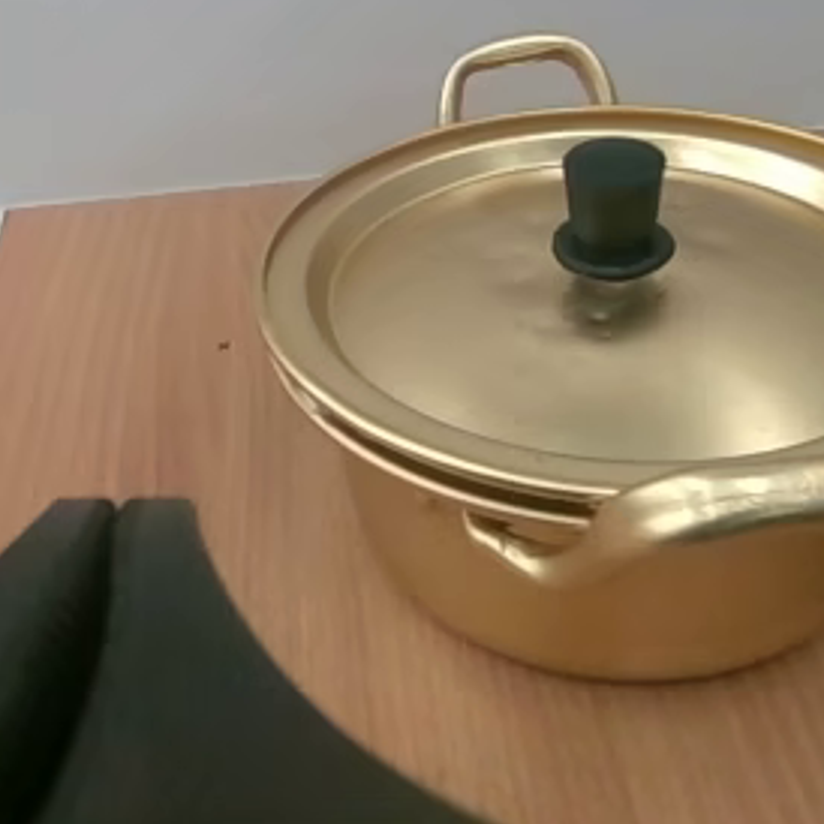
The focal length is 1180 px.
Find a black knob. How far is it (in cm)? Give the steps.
Position in the image: (614, 209)
Opposite edges: (613, 136), (613, 281)
Span in pixels = 281 - 136 = 145 px
Actual span ≈ 3.3 cm
Distance from the camera = focal length × actual span / span in pixels = 1180 × 3.3 / 145 = 26.9 cm
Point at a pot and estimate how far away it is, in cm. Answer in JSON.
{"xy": [645, 383], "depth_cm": 24.2}
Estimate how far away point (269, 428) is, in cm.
35.8
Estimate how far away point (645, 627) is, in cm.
24.1
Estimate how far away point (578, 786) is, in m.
0.24
